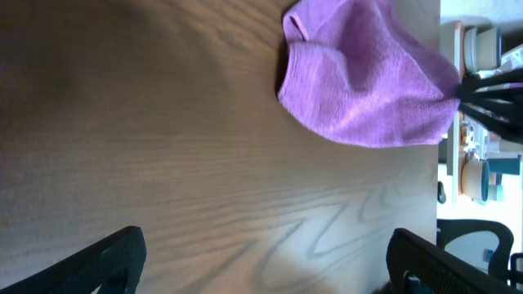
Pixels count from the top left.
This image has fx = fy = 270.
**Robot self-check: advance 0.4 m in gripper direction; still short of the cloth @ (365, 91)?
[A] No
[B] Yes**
A

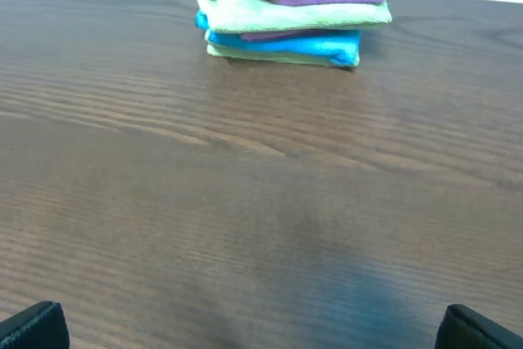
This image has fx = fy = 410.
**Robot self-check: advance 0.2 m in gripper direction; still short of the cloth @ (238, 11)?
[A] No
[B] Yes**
B

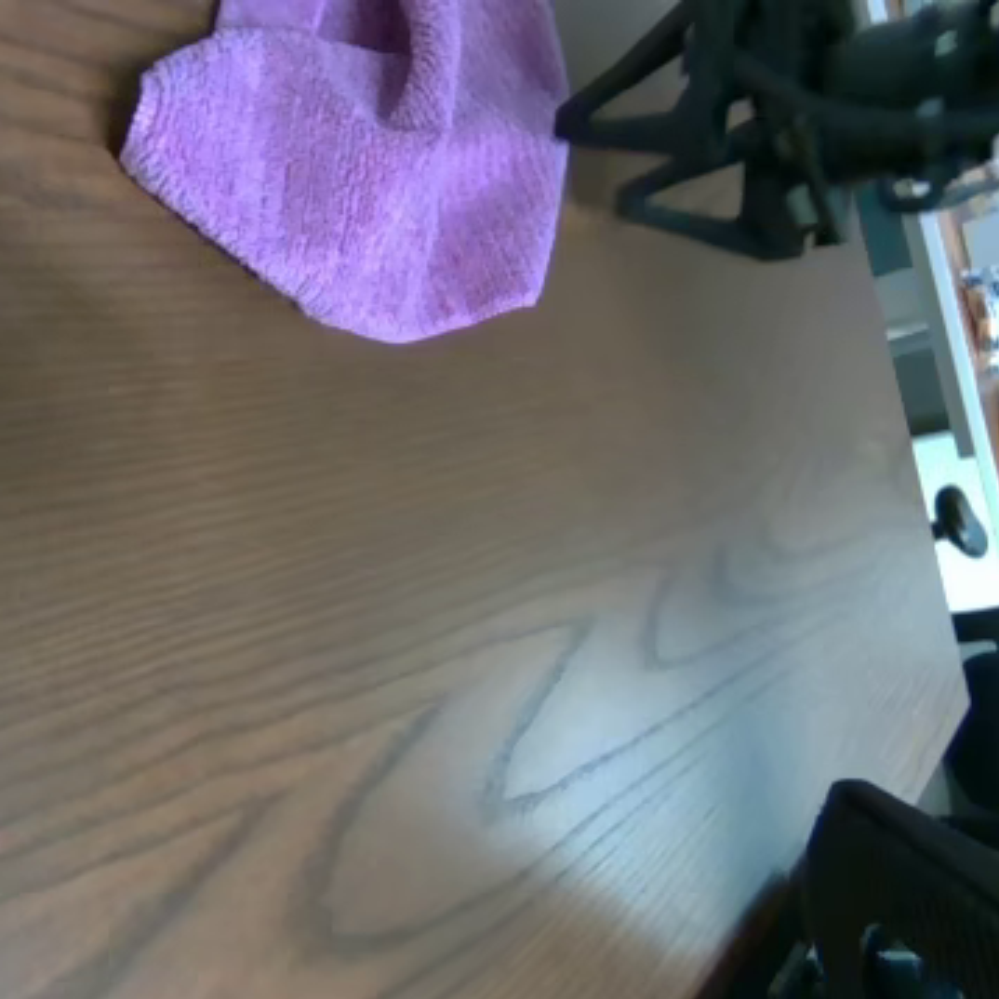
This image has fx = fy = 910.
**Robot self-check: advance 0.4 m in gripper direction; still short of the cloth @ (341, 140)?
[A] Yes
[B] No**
B

